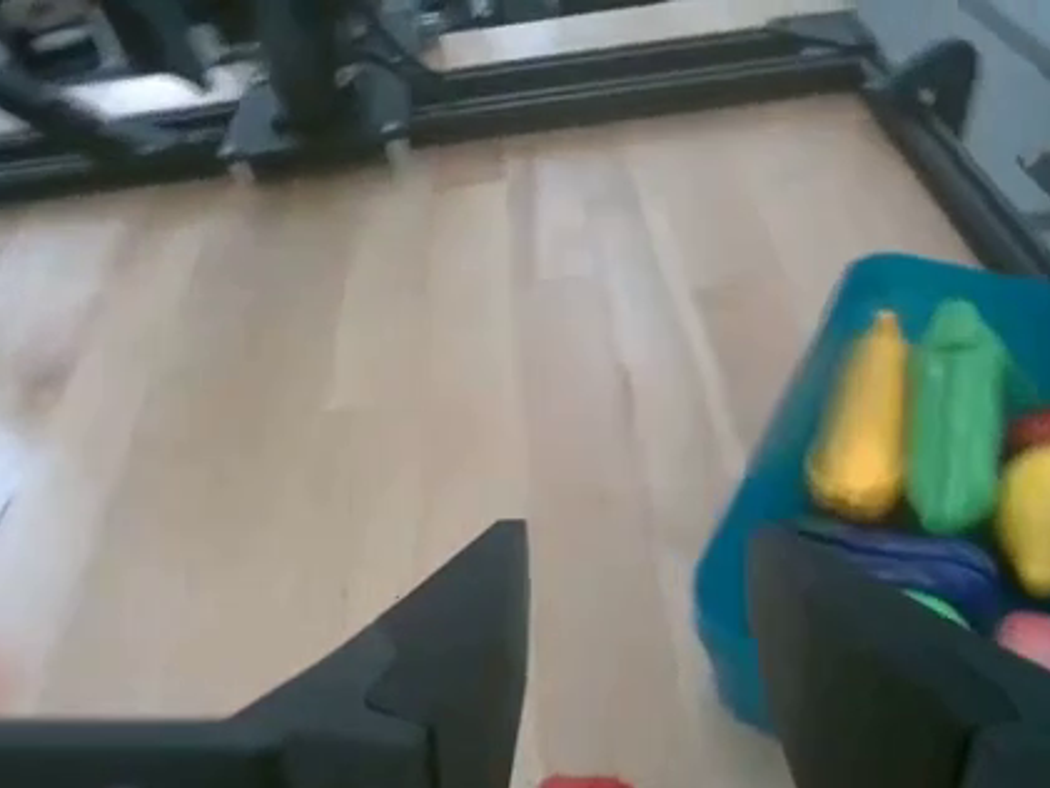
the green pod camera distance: 12 inches.
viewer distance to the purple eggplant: 10 inches.
